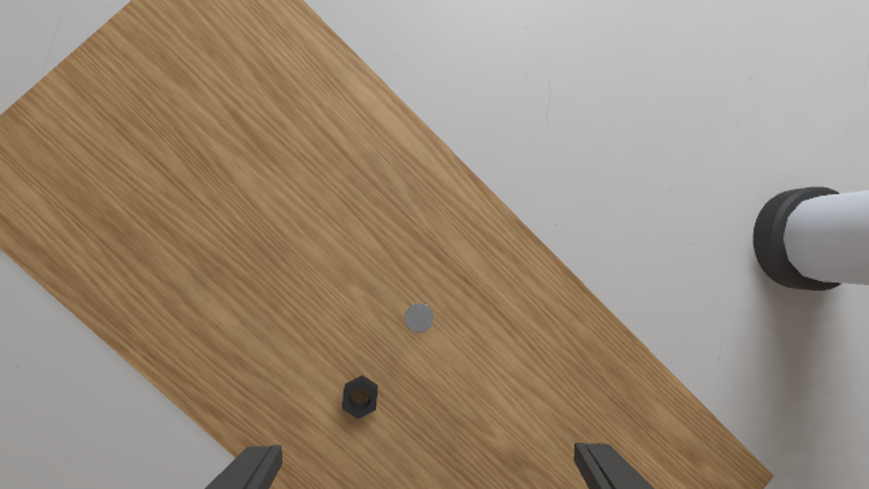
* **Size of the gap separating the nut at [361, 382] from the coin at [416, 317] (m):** 0.050
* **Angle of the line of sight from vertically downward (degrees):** 7
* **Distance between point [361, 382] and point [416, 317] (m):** 0.064
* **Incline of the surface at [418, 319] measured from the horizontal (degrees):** 0
